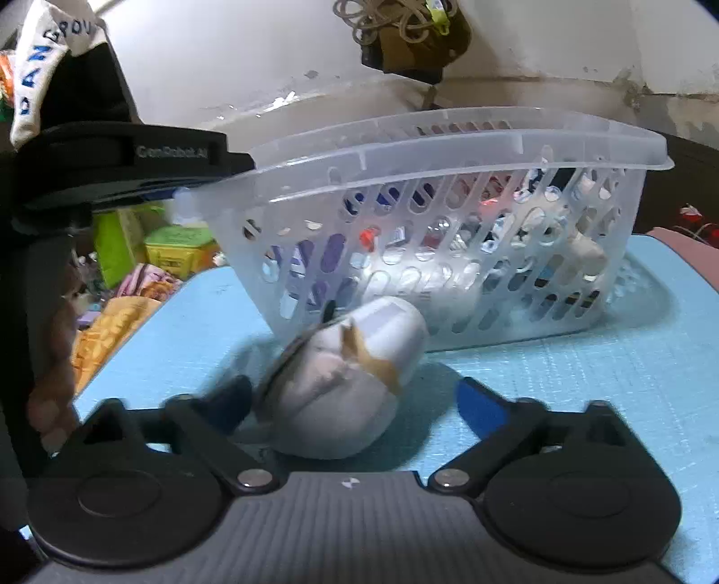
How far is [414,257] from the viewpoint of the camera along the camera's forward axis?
6.51 inches

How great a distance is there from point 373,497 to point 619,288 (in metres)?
0.274

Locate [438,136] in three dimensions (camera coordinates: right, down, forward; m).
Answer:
(0.034, -0.067, 0.122)

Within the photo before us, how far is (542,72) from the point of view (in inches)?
29.83

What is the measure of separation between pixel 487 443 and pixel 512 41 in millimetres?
1160

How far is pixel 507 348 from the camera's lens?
0.194 metres

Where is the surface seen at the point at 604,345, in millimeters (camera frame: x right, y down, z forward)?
(161, 28, 172)

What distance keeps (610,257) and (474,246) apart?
9.6 centimetres

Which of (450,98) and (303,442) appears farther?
(450,98)

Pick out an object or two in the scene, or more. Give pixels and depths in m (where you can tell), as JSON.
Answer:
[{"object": "blue mat", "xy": [607, 382], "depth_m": 0.149}, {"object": "clear perforated basket", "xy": [450, 216]}, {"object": "blurred grey-white pouch", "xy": [346, 382], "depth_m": 0.115}]

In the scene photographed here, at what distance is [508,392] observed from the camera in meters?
0.165

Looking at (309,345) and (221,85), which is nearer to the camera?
(309,345)

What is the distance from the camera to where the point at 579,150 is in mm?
110

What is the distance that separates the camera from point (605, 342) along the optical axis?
17.4cm

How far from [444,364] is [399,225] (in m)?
0.090

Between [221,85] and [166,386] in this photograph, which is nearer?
[166,386]

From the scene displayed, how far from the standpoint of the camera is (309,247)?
0.164 m

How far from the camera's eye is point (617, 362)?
15.7 centimetres
